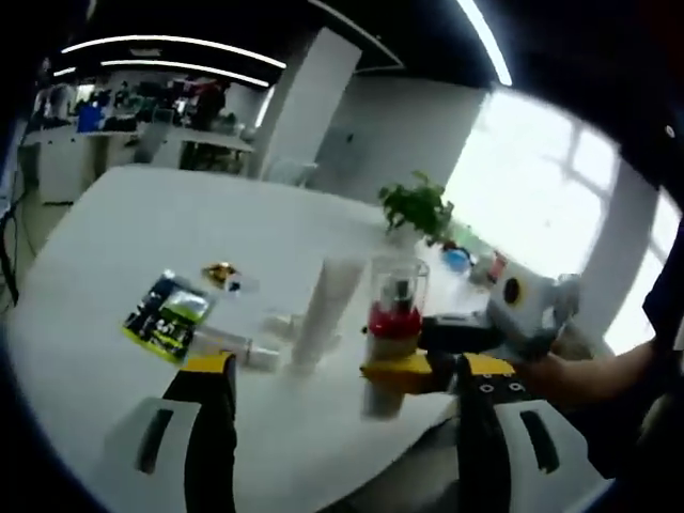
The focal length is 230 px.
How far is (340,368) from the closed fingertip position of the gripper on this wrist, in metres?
0.244

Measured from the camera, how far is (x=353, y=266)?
23.6 cm

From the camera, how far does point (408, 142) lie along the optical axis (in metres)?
2.591

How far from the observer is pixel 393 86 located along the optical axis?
2.634 meters

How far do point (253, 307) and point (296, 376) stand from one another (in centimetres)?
14.7

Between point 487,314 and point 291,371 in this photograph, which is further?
point 291,371

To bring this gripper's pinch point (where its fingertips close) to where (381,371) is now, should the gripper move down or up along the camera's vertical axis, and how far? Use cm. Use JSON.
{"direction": "down", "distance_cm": 3.1}

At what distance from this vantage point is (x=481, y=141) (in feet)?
6.454

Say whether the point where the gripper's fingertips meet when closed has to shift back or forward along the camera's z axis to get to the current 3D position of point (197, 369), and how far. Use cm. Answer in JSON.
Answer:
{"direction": "back", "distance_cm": 4.7}

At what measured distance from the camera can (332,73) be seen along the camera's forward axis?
2.258m

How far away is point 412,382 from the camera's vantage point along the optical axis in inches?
5.46

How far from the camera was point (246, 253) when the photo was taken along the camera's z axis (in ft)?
1.631

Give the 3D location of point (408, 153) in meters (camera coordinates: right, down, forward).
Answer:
(0.777, -1.301, 2.614)

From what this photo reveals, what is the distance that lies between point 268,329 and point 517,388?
0.349 meters

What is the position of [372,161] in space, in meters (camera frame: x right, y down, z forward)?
(0.349, -1.315, 2.989)

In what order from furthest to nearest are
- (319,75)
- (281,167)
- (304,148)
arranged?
(304,148) > (319,75) > (281,167)

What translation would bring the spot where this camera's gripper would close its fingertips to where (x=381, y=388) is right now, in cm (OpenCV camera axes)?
(2.8, 5.2, 3.0)

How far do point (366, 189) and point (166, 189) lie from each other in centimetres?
276.5

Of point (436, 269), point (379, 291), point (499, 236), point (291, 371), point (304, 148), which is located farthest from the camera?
point (304, 148)

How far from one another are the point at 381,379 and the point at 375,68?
4105 millimetres

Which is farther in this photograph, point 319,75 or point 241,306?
point 319,75

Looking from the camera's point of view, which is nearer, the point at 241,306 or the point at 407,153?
the point at 241,306

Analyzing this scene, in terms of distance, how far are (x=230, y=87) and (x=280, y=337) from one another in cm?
487.0

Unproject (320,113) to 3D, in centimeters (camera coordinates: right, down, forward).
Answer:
(-36.1, -186.9, 256.7)

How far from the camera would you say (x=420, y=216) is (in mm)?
942

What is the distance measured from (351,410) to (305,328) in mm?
143

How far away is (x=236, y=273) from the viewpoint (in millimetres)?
422
